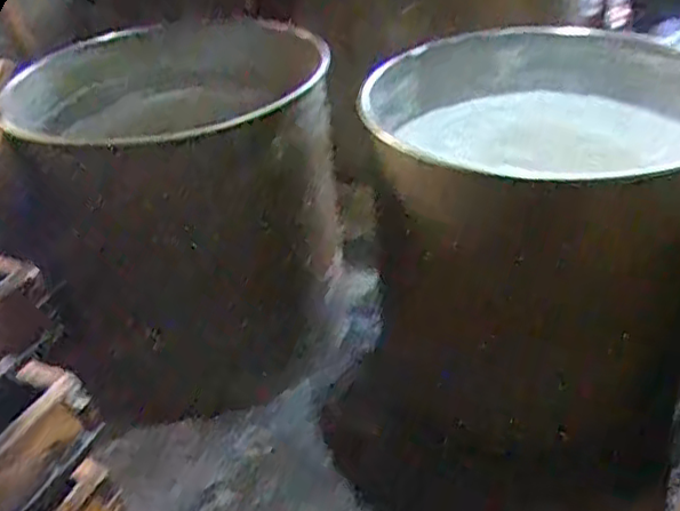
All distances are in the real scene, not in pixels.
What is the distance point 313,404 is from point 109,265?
0.569 m

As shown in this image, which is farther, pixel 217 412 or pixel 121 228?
pixel 217 412

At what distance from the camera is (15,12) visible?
7.600 feet

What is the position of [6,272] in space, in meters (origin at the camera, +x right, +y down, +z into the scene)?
(-0.294, 0.015, 0.642)

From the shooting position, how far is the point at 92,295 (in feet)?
5.736

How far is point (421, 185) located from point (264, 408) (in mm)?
690

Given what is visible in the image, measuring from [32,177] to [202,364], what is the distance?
1.918 ft

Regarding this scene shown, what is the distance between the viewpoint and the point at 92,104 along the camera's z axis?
77.32 inches

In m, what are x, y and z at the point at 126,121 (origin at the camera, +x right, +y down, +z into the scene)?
(-0.604, -0.378, 2.050)

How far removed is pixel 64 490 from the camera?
74.0cm

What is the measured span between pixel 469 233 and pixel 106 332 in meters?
0.912

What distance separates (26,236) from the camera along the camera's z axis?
67.13 inches

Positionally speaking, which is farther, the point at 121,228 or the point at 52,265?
the point at 52,265

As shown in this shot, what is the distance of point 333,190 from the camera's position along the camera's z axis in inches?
75.21

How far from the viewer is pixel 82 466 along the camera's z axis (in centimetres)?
77.4

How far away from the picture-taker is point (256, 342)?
5.786ft

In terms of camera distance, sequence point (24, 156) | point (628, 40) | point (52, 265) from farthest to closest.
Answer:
point (52, 265) → point (24, 156) → point (628, 40)

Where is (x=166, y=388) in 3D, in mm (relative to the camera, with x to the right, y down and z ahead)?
(-442, 337, 1851)

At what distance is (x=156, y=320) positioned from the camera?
1.747 m

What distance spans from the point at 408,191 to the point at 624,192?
445 millimetres

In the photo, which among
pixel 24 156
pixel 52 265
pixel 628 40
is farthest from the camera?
pixel 52 265

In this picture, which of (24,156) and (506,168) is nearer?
(24,156)

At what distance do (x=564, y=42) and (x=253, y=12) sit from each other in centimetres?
73.3
